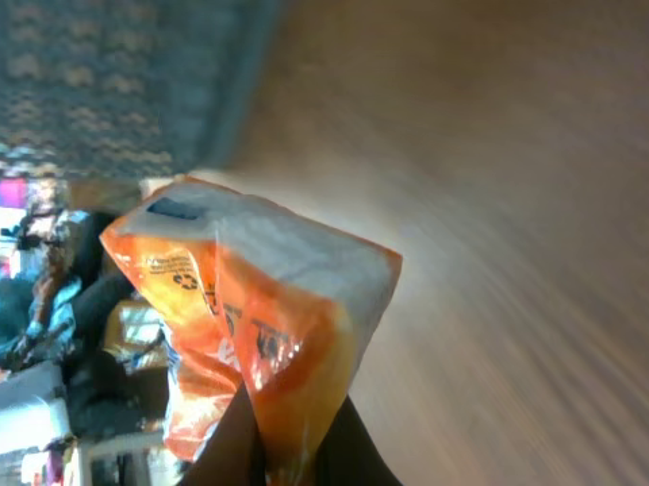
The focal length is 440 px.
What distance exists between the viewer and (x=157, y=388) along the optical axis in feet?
1.540

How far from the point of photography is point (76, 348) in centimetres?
45.3

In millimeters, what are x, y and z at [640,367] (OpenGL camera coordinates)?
(123, -49, -183)

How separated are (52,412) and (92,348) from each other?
7.3cm

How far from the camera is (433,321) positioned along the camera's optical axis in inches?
10.37

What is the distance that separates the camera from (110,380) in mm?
440

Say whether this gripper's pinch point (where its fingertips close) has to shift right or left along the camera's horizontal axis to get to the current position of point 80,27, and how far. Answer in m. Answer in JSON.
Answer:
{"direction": "left", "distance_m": 0.192}

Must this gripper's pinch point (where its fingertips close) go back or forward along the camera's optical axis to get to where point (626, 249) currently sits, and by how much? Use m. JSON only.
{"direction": "forward", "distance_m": 0.094}

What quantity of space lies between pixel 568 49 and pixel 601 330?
0.412 ft

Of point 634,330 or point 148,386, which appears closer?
point 634,330

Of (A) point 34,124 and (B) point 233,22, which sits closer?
(A) point 34,124

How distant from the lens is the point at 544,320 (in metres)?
0.213

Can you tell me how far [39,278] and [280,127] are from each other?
195.2cm

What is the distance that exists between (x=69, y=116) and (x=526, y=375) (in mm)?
411

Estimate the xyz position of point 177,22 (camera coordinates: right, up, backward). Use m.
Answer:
(-0.132, 0.198, -0.380)

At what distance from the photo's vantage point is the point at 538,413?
0.701 ft

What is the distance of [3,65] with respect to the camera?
1.070 feet

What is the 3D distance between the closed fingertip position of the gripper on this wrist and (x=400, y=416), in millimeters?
209

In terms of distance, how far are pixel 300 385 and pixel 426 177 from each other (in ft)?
0.716

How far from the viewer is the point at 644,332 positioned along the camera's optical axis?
18.3 centimetres

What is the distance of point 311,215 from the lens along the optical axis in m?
0.366

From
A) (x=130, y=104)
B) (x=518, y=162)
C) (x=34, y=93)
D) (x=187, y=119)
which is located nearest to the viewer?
(x=518, y=162)

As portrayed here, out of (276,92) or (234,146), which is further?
(234,146)

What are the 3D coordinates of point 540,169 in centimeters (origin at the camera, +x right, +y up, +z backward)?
(10.1, 3.5, -21.7)

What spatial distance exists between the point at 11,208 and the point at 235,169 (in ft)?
7.535

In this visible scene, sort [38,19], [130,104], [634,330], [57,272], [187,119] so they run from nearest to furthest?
[634,330], [38,19], [130,104], [187,119], [57,272]

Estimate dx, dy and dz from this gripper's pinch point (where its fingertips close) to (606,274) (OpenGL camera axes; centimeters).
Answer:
(12.6, 2.1, -9.9)
